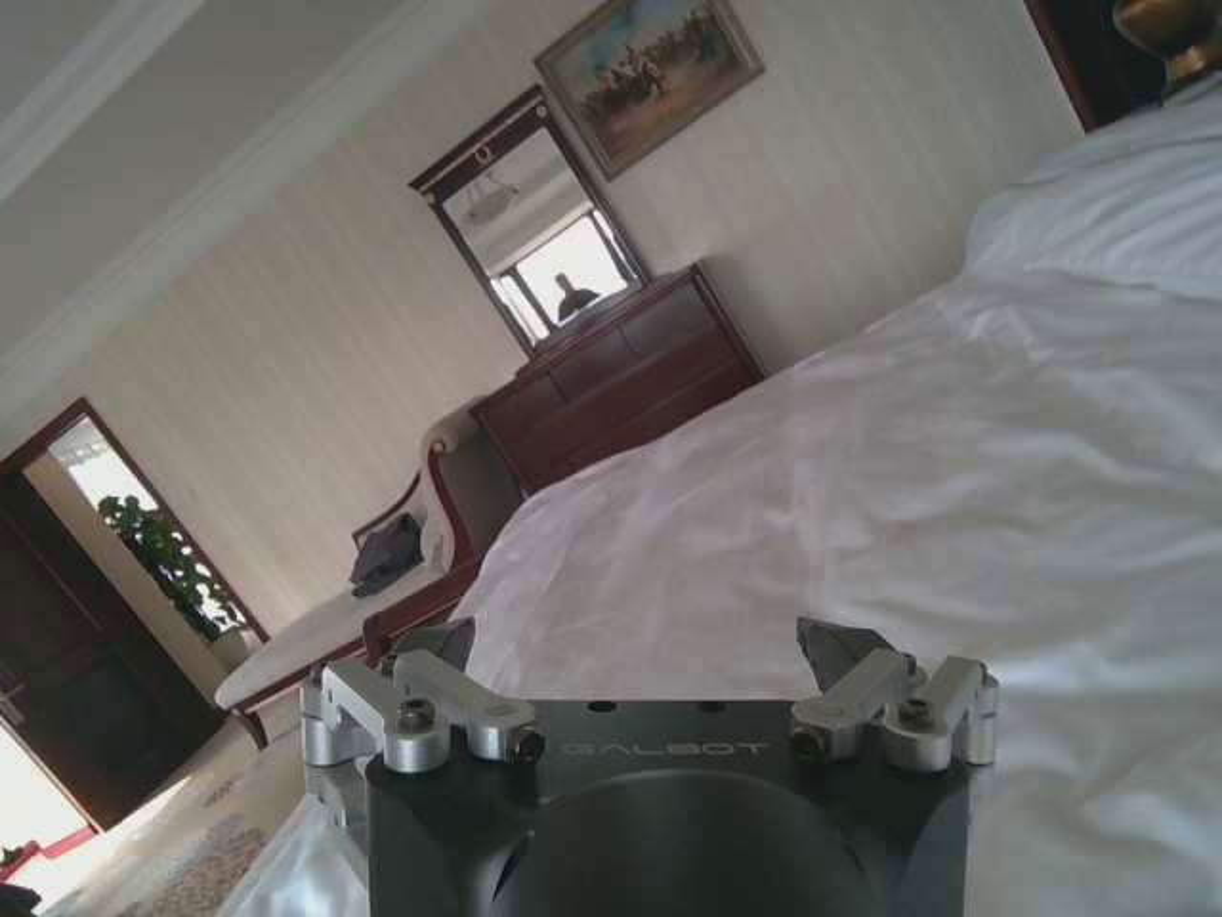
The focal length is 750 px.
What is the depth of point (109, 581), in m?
4.578
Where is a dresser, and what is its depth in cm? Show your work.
Pixel: (642, 363)
Opposite edges: (495, 445), (729, 315)
Apparent size = sqrt((729 - 495)^2 + (445 - 315)^2) = 268 px
Physical size: about 114.4 cm
Depth = focal length * physical size / apparent size = 750 * 114.4 / 268 = 320.1 cm
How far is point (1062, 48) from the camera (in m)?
2.808
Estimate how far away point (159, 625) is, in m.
4.723
